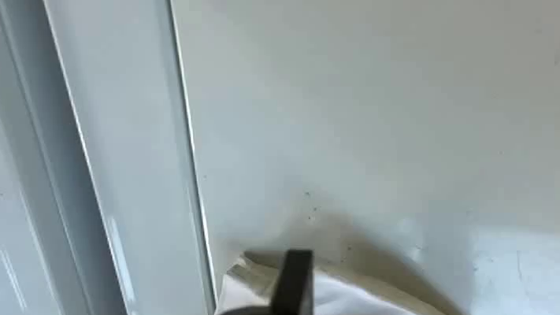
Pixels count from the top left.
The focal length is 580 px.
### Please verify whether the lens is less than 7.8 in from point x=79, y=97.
no

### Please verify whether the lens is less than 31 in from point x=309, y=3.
yes

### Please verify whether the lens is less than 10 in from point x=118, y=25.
no

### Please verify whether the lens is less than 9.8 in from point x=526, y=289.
no

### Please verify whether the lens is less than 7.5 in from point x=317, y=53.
no

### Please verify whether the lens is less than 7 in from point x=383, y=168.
no

